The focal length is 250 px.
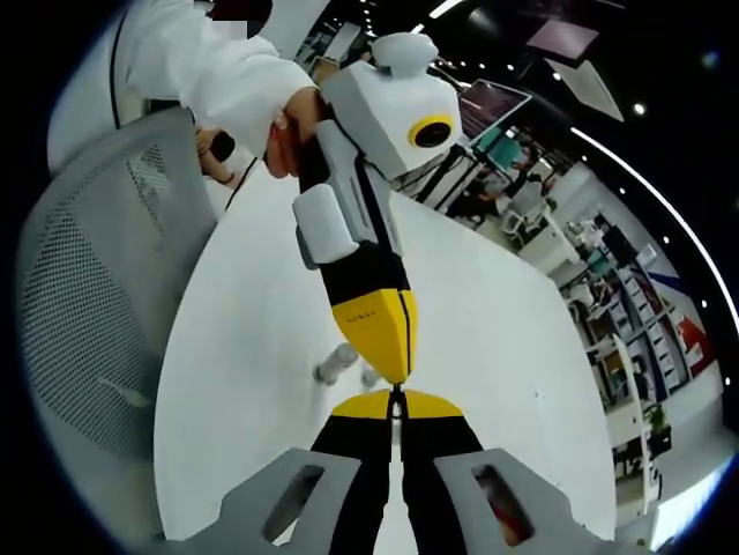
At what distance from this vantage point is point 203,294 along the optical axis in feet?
0.686

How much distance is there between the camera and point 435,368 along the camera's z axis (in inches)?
12.31

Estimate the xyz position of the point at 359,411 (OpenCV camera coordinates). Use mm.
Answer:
(-10, 49, 85)

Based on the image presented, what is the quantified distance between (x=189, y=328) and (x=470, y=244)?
0.615 metres

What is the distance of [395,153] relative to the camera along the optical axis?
130 millimetres

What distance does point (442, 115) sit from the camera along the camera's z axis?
0.106 metres

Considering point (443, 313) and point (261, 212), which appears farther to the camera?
point (443, 313)

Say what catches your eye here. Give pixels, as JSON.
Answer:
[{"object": "mesh chair", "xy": [94, 290]}]

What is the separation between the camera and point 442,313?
1.271 feet

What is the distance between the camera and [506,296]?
55.3cm

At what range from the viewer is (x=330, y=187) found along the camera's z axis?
91 mm

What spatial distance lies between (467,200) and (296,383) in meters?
2.300

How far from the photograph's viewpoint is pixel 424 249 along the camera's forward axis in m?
0.476

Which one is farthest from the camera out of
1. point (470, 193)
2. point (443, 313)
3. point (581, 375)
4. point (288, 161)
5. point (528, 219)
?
point (528, 219)

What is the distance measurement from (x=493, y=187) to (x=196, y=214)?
2320 mm

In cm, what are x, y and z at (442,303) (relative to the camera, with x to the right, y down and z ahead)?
(9.7, 3.3, 40.3)

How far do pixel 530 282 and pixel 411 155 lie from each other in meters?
0.760

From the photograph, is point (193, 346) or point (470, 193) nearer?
point (193, 346)
